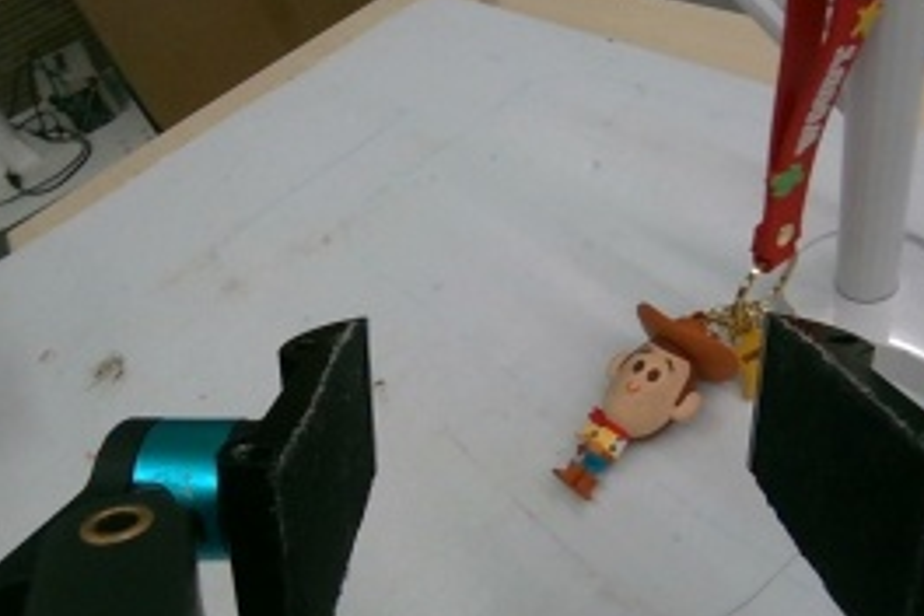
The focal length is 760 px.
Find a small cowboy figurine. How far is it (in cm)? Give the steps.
Pixel: (649, 400)
Endpoints: (561, 474), (704, 319)
Size in the image = sqrt((704 - 561)^2 + (474 - 319)^2) = 211 px
Real size: about 7.1 cm
Distance = focal length * real size / size in the image = 760 * 7.1 / 211 = 25.6 cm
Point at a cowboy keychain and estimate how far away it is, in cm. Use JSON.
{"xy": [701, 348], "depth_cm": 25.0}
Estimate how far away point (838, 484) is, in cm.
8.5
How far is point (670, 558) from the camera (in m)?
0.23
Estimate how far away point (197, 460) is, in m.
0.08
